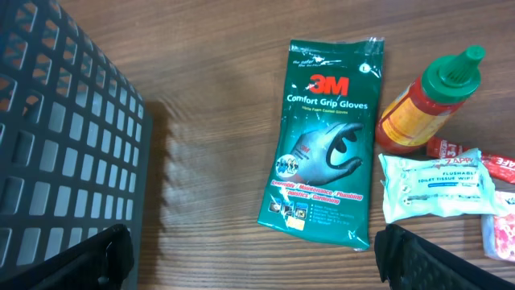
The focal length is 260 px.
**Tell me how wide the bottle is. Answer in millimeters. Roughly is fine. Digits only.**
46

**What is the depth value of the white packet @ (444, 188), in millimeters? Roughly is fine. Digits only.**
296

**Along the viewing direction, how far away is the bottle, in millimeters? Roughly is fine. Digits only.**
246

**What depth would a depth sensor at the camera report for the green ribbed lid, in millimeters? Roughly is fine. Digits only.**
210

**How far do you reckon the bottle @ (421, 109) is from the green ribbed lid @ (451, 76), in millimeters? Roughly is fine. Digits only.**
42

